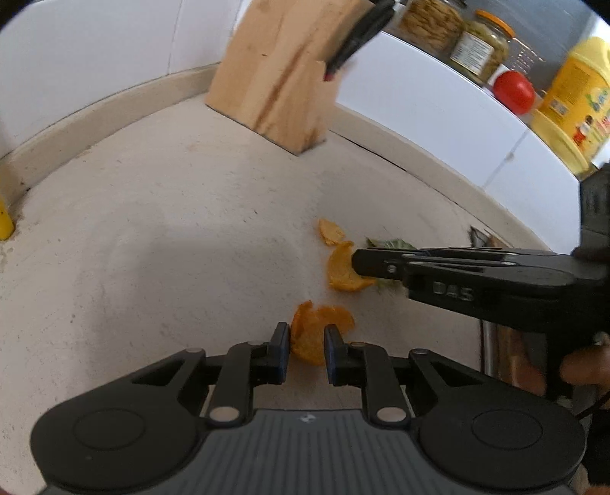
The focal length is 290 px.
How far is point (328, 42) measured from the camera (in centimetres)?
21.1

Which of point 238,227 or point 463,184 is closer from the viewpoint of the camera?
point 238,227

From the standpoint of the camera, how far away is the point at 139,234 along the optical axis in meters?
0.182

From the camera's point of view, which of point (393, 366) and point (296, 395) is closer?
point (393, 366)

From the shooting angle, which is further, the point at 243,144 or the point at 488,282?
the point at 243,144

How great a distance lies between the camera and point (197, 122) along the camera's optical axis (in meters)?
0.293

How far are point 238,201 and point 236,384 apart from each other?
18.6cm

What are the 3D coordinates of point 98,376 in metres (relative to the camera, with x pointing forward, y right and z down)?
(0.119, -0.117, 0.064)

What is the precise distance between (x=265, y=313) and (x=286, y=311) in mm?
15

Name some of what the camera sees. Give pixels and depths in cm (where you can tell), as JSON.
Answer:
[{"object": "yellow plastic tub", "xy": [572, 102]}, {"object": "speckled beige counter", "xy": [152, 248], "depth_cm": 18.0}, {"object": "red tomato", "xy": [514, 91], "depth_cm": 26.4}, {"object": "wooden knife block", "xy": [282, 76], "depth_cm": 25.3}]

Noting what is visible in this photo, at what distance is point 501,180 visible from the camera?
0.343 m

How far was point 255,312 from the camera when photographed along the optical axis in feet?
0.589

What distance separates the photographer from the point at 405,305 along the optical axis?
0.226 m

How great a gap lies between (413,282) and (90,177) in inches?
10.66

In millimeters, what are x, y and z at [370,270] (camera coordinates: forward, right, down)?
(187, 42, 5)

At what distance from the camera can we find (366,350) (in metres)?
0.098

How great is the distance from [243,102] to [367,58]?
18.0cm

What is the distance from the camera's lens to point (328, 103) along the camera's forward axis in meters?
0.297
